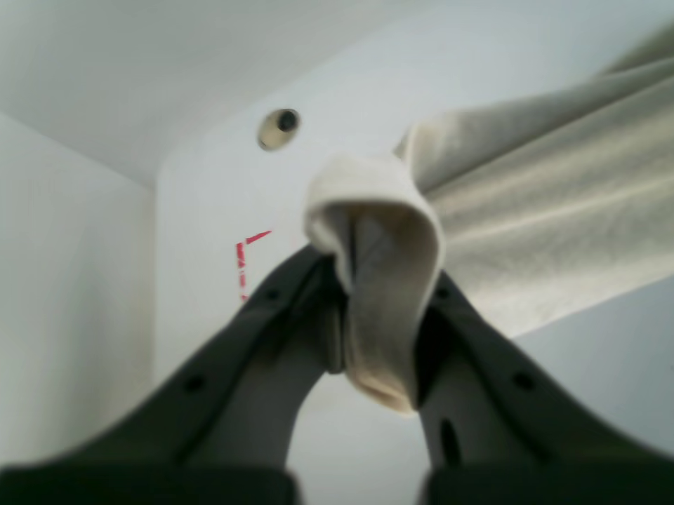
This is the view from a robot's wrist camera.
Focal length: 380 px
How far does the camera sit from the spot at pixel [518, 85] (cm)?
36.2 cm

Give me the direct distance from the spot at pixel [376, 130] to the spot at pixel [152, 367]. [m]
0.455 m

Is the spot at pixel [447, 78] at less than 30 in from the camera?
yes

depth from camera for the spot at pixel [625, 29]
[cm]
32.3 cm

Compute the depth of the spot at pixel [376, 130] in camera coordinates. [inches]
17.2 in

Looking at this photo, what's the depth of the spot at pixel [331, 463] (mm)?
338 mm

